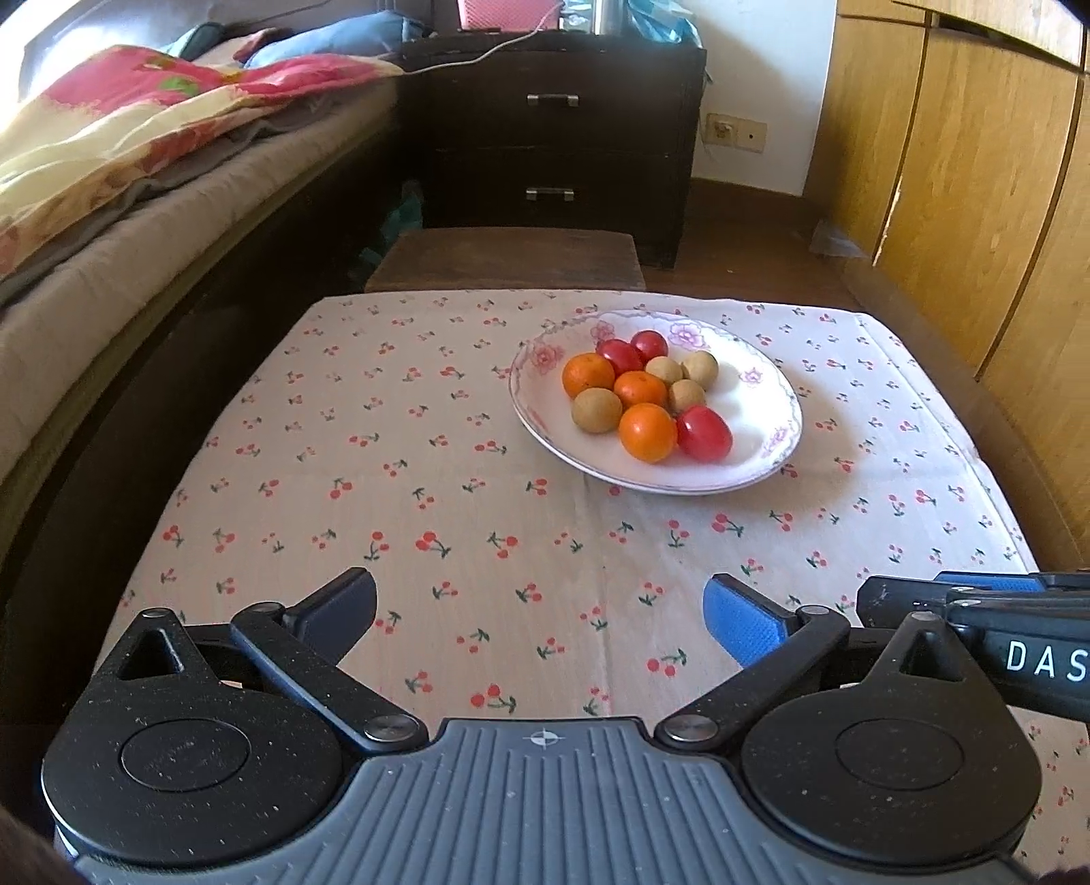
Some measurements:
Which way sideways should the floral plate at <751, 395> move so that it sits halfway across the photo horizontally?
left
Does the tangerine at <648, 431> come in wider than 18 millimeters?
yes
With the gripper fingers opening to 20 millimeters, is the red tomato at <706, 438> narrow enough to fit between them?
no
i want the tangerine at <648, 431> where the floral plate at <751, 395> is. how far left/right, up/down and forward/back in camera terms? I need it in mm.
85 millimeters to the right, 29 millimeters up, 51 millimeters forward
